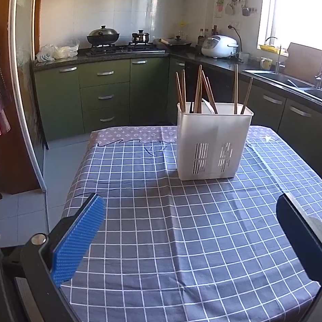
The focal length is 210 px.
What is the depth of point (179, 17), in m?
2.27
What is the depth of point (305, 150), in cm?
95.6
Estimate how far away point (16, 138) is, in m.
0.96
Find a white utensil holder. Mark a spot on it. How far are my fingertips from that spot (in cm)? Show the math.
Where the fingertips would meet: pixel (189, 192), depth ≈ 13.1 cm
White utensil holder: pixel (214, 143), depth ≈ 40.7 cm
Ahead = object depth - fingertip depth = 40.7 - 13.1 = 27.6 cm
Right of the fingertips ≈ 4.7 cm
Down from the fingertips ≈ -2.4 cm
Straight-line distance = sqrt(ahead^2 + right^2 + down^2) = sqrt(27.6^2 + 4.7^2 + (-2.4)^2) = 28.1 cm
